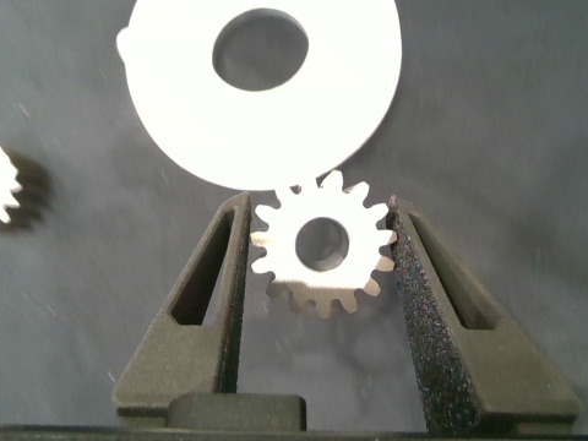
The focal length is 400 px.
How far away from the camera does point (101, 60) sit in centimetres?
21.0

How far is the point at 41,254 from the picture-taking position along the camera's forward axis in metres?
0.204

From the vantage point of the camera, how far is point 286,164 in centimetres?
19.3

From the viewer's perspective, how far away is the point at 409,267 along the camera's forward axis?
0.102 m

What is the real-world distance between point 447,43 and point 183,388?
202 mm

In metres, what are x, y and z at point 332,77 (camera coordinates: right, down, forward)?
(0.019, -0.070, 0.194)

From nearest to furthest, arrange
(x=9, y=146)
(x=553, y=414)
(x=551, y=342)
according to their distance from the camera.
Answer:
(x=553, y=414) → (x=551, y=342) → (x=9, y=146)

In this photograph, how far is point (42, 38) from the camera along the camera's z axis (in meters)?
0.214

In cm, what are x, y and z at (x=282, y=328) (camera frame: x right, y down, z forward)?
(-0.6, 5.3, 19.3)

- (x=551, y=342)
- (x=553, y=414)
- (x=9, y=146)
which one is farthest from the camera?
(x=9, y=146)

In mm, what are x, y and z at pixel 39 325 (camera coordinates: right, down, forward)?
(-131, 54, 200)

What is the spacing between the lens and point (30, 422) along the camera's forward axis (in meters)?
0.196

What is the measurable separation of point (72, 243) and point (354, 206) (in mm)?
162

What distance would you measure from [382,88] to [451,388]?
0.151 m

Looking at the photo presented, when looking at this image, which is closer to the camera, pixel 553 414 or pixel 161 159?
pixel 553 414

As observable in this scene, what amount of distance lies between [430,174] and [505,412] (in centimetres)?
14.6

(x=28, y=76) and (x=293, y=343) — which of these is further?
(x=28, y=76)

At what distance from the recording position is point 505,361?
0.229 ft

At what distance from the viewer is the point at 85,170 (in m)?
0.206

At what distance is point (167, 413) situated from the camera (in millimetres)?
62

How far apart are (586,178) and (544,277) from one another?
51 millimetres

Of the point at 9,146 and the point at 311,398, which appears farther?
the point at 9,146

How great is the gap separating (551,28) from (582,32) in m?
0.014
